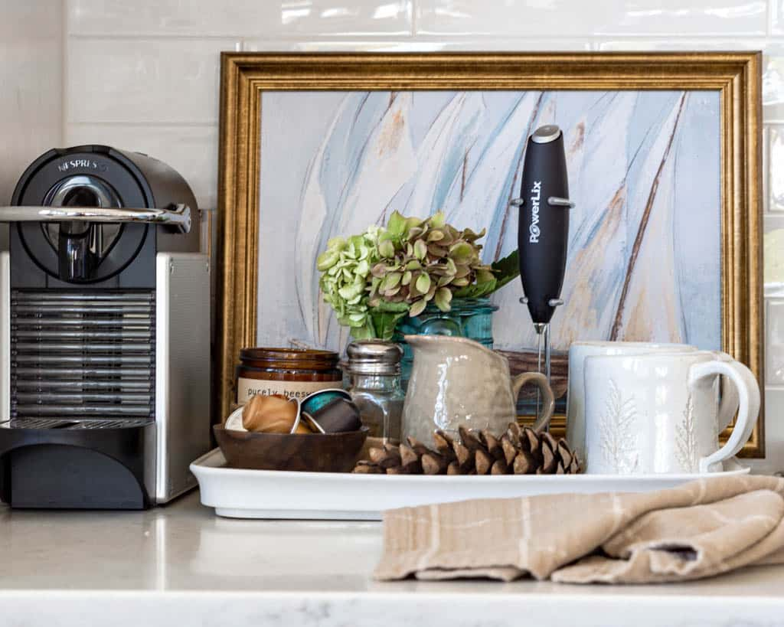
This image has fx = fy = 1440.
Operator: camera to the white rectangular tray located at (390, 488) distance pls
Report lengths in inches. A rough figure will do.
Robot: The depth is 39 in.
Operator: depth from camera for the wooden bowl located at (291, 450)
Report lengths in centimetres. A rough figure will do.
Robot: Looks like 99 cm.
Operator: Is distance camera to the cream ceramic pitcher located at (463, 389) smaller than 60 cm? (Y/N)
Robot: N
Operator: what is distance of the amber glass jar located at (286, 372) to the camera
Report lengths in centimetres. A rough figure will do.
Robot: Estimated at 108 cm.
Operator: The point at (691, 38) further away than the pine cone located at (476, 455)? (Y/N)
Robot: Y
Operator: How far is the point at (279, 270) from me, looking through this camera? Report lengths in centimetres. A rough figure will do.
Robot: About 124 cm.
